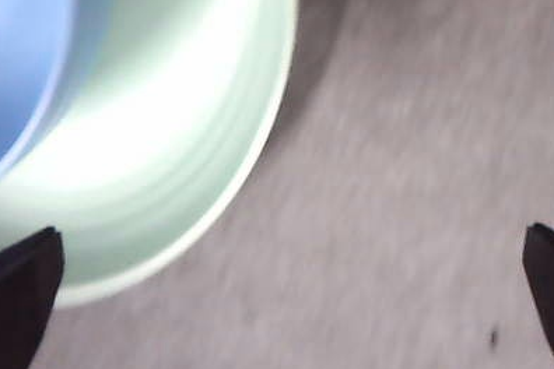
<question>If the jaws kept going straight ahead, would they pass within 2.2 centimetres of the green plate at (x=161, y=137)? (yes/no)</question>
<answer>no</answer>
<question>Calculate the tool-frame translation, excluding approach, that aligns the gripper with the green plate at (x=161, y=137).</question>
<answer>left 4.6 centimetres, down 2.1 centimetres</answer>
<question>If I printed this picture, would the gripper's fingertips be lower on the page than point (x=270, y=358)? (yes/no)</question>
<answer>no</answer>
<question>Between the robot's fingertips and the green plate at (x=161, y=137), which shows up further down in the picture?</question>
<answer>the robot's fingertips</answer>
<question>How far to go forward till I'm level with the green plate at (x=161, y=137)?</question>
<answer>9.4 centimetres</answer>
